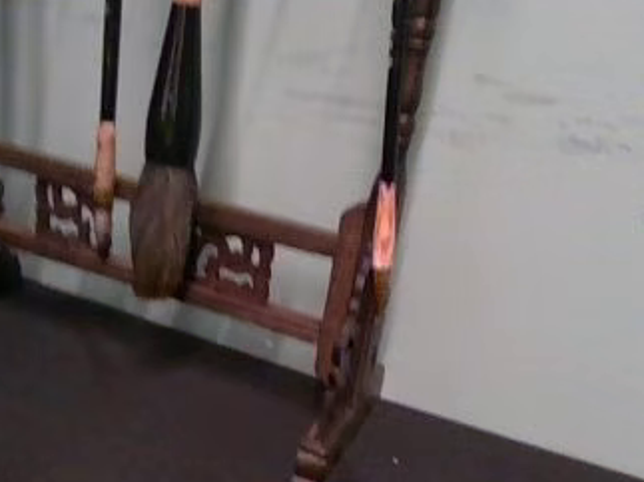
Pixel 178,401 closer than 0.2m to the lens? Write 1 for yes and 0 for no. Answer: 0
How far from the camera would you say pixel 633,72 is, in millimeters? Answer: Roughly 348mm.
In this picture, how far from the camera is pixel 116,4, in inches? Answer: Roughly 14.3in.
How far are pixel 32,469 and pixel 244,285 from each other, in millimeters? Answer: Roughly 131mm.
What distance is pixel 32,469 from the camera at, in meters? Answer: Roughly 0.337m.
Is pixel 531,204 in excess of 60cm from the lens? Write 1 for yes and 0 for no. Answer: 0
